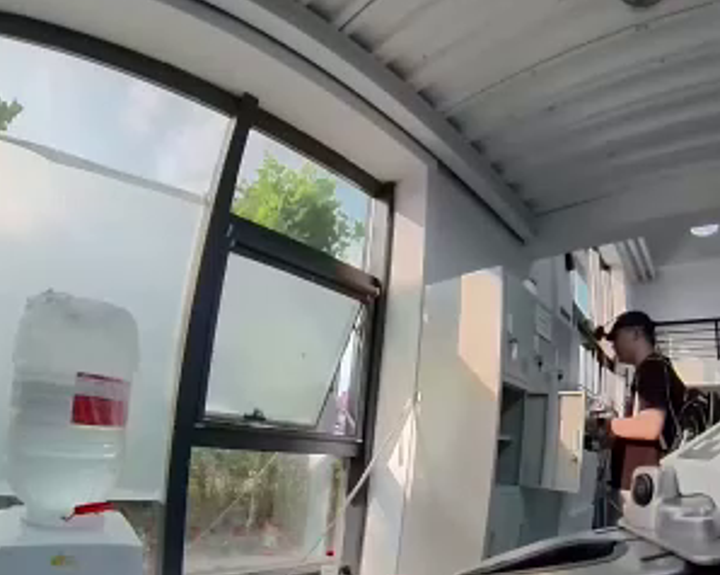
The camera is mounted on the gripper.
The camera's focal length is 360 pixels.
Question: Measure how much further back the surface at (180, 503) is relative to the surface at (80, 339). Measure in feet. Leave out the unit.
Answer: 1.4

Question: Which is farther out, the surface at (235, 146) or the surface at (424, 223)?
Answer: surface at (424, 223)

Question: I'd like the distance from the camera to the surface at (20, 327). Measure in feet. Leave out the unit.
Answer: 1.9

